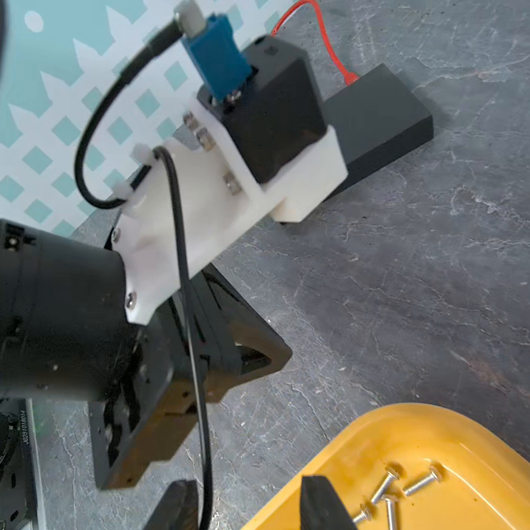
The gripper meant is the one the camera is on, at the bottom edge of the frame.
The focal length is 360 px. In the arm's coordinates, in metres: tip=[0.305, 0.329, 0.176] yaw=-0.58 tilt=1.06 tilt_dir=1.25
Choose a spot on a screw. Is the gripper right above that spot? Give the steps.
Screw: pixel (391, 478)
Spot straight below the gripper: (365, 524)
Offset right in the image ≈ 0.022 m
Offset up in the image ≈ 0.024 m
Image right, in the arm's axes = (cos(yaw), sin(yaw)) = (cos(-0.58), sin(-0.58)) = (0.836, -0.548)
Image up, in the arm's axes = (-sin(yaw), cos(yaw)) = (0.548, 0.836)
Move = offset right · image right + offset up · image up = 0.022 · (0.836, -0.548) + 0.024 · (0.548, 0.836) = (0.032, 0.008) m
Target = tip + move = (0.305, 0.329) + (0.032, 0.008) = (0.337, 0.337) m
Length of the move = √(0.032² + 0.008²) = 0.033 m
Lined up (within 0.02 m)? 0.033 ≥ 0.02, so no
